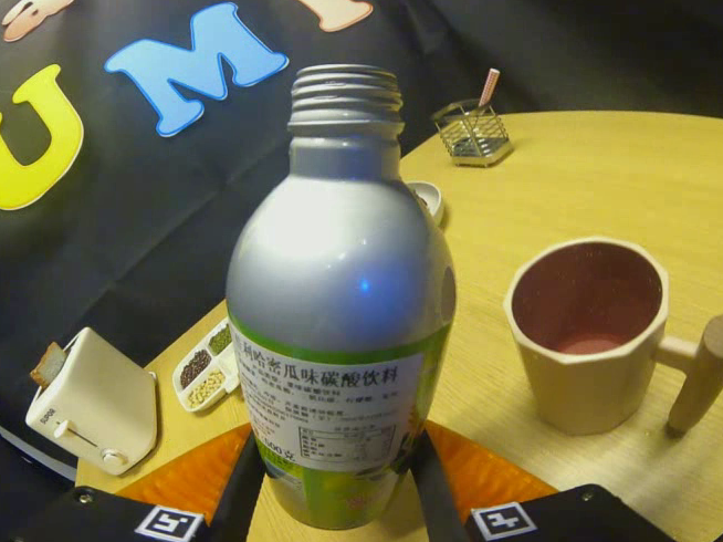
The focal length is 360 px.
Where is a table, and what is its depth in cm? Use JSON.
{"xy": [616, 183], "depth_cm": 33.5}
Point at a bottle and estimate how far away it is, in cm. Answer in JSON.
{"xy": [339, 260], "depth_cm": 7.3}
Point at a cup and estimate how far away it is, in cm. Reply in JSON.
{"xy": [594, 332], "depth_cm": 18.7}
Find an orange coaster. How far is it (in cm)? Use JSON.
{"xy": [494, 476], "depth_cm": 9.1}
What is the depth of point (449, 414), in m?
0.237
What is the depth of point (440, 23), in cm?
71.4
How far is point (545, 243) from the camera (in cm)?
32.7
